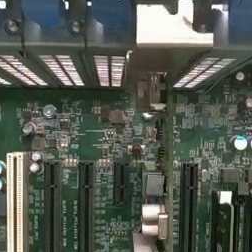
- please estimate depth for the motherboard at (106, 169)
A) 4.6 inches
B) 9.3 inches
- B)
- How far does point (201, 45) lie from the point of view of this shot?
A) 5.1 inches
B) 3.6 inches
- A)
- Work out how far point (96, 249) is from the camera's viewpoint.
A) 14.3 inches
B) 9.2 inches
- B)
- Along the viewing direction, how far away is point (31, 86)?
A) 9.1 inches
B) 5.7 inches
- A)
